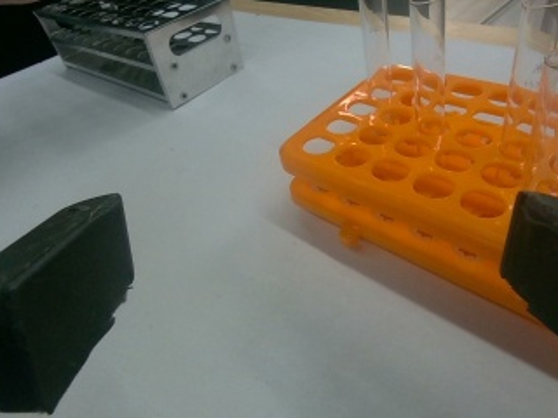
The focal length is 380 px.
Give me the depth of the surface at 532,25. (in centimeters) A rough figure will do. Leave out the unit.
14
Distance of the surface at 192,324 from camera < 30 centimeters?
yep
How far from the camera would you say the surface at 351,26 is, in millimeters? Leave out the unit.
460
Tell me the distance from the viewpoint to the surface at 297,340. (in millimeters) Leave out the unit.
183
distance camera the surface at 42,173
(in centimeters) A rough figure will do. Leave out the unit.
33
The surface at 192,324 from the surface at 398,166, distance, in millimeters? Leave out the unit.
134
